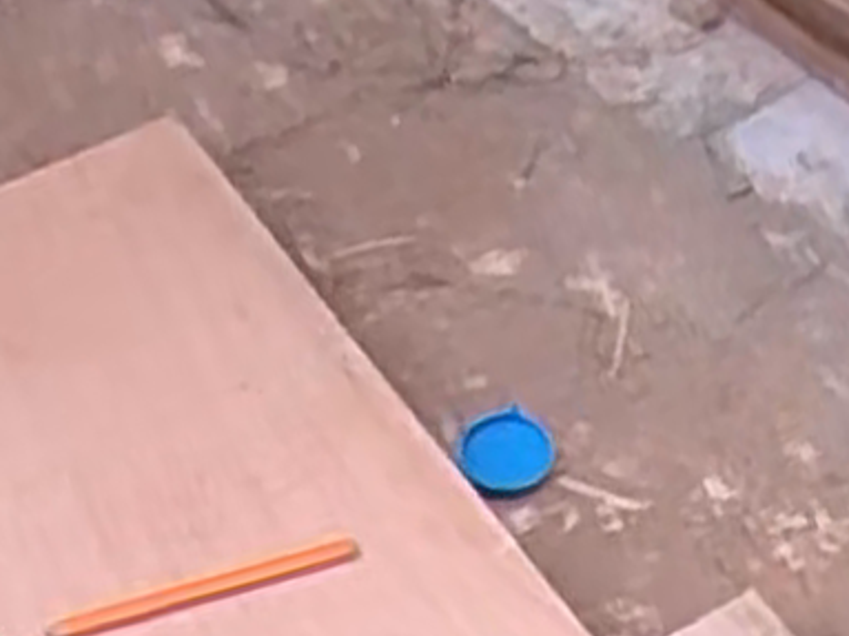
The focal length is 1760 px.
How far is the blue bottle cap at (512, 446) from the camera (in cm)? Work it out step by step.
Edge pixels: (454, 455), (557, 454)
Actual size: about 6.0 cm
Size in pixels = sqrt((557 - 454)^2 + (455 - 454)^2) = 103 px
Distance from the camera = focal length * actual size / size in pixels = 1760 * 6.0 / 103 = 102.5 cm
